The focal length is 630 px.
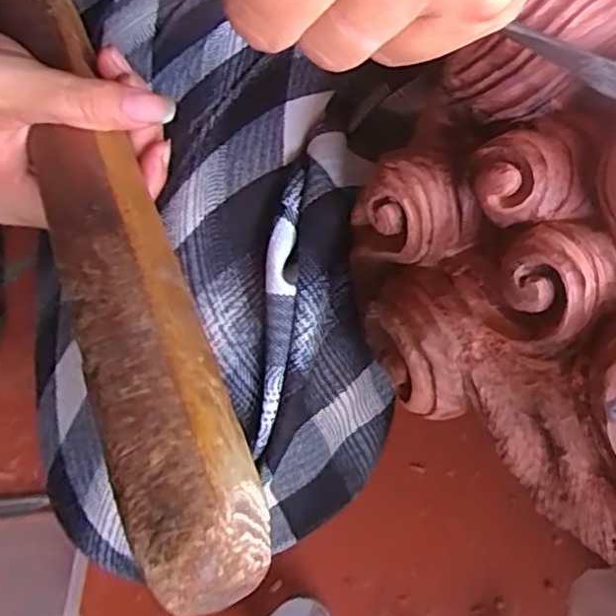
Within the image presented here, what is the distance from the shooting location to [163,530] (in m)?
0.19

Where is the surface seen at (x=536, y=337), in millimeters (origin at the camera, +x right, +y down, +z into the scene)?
(71, 9, 189)

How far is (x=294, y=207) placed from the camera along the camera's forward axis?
27.6 cm

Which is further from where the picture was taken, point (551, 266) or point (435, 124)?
point (435, 124)

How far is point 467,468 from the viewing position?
14.56 inches

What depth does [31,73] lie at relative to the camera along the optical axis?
0.25 metres

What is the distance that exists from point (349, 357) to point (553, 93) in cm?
15.0

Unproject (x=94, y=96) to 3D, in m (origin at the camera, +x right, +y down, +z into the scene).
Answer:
(-0.078, -0.084, 0.257)

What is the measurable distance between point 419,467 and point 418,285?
0.622 feet

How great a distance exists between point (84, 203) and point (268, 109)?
92 mm

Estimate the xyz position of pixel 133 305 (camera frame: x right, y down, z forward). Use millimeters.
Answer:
(-51, -4, 223)

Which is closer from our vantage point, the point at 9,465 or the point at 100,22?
the point at 100,22

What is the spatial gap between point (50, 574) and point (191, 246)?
24.2 centimetres

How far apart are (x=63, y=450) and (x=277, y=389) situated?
9.0 cm

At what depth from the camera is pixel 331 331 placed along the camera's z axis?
0.940 ft

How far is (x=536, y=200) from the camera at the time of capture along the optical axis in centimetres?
18.5

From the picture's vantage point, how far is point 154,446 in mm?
201

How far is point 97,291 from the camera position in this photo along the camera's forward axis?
230mm

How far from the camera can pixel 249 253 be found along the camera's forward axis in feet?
0.92

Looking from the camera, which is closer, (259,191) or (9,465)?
(259,191)

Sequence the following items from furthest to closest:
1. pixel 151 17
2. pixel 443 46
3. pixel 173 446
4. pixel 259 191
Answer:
pixel 151 17 > pixel 259 191 > pixel 173 446 > pixel 443 46

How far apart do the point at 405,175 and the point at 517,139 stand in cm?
4.3

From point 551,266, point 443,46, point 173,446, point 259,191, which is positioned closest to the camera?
point 443,46
